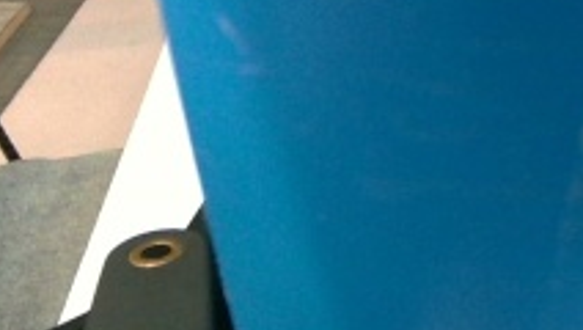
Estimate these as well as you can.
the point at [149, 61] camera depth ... 1.51 m
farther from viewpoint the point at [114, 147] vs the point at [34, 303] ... The point at [114, 147]
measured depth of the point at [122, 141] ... 1.32 m
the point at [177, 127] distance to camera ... 0.26 m
